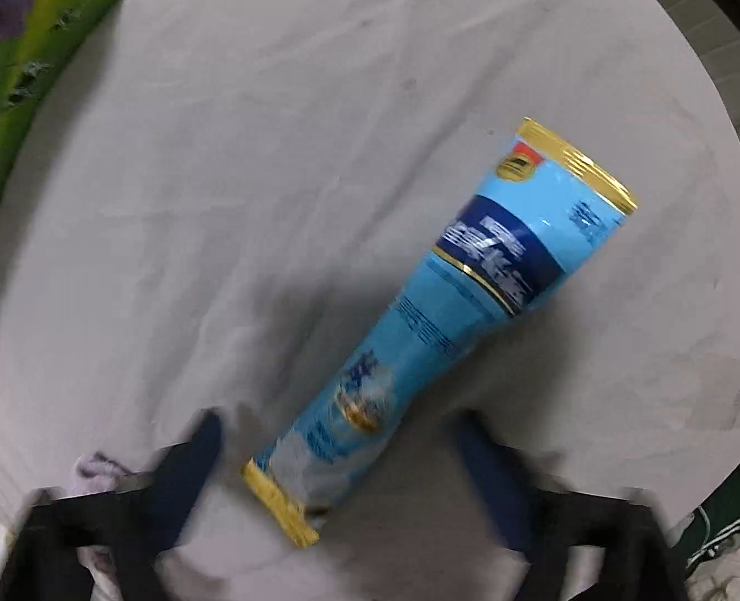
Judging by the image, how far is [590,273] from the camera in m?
0.106

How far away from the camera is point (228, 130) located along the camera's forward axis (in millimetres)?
114

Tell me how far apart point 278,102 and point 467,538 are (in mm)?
208

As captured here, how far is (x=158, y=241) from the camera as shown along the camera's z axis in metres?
0.128

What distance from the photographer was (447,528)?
129 mm

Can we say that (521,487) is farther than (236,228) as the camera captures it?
No

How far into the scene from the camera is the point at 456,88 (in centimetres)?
10.1

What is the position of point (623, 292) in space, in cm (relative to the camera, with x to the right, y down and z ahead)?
(9.8, -0.5, 10.4)

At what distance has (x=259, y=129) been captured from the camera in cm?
11.2

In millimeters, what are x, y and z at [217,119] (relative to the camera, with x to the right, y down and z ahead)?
(-60, -75, 113)

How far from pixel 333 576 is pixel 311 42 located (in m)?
0.261

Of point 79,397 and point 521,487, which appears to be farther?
point 79,397

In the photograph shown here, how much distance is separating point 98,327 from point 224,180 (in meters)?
0.115

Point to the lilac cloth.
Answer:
(93, 469)

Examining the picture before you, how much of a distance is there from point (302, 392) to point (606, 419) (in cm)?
13.2

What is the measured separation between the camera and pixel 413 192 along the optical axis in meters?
0.111

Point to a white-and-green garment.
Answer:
[718, 549]

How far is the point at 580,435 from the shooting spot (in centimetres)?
11.4
